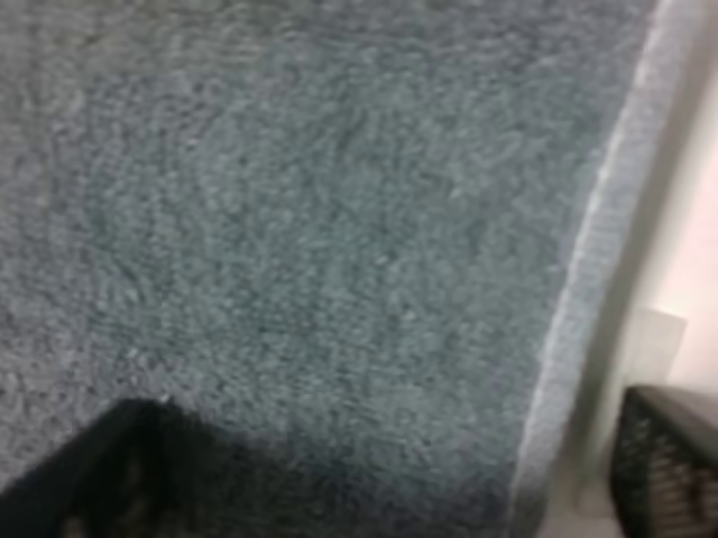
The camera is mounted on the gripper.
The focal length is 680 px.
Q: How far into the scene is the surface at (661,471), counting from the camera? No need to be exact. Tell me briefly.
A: 10 cm, roughly.
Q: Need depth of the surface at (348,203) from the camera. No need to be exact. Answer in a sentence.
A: It's roughly 10 cm from the lens.
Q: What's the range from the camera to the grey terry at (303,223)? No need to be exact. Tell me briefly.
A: Close to 10 cm.
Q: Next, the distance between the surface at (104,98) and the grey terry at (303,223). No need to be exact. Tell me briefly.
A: Roughly 3 cm in a straight line.
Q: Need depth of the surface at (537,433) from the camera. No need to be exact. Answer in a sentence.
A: The surface at (537,433) sits about 11 cm away.
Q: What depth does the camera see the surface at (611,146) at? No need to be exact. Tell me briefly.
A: 9 cm, roughly.
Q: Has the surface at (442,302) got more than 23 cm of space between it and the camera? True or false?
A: false
